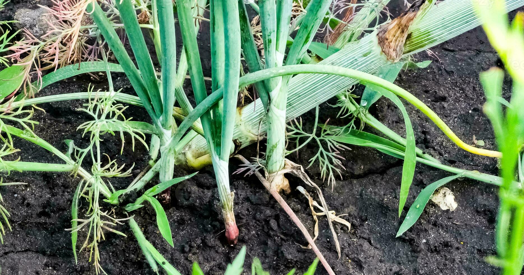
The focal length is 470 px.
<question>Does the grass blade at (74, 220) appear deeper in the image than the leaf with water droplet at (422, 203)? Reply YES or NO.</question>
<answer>NO</answer>
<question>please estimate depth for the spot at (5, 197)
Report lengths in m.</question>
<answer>0.337 metres</answer>
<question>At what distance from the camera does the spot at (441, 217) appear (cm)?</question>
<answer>35.3 centimetres</answer>
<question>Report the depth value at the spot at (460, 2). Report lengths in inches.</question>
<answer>13.2 inches</answer>
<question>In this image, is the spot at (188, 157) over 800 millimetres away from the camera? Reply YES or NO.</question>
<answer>NO</answer>
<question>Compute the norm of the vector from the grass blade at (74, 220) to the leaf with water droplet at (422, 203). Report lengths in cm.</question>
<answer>23.8 centimetres</answer>
